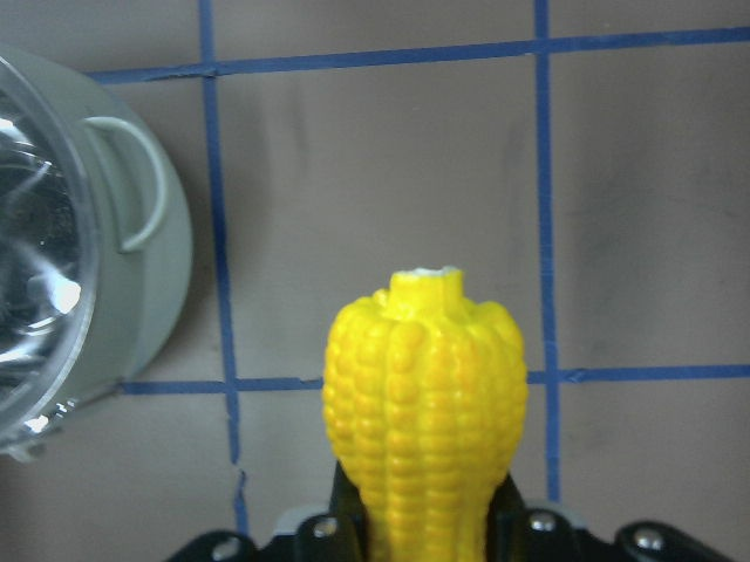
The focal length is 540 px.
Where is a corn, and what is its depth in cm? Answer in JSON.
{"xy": [425, 389], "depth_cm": 11.2}
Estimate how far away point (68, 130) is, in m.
0.279
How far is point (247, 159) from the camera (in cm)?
40.6
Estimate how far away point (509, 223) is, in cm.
39.7
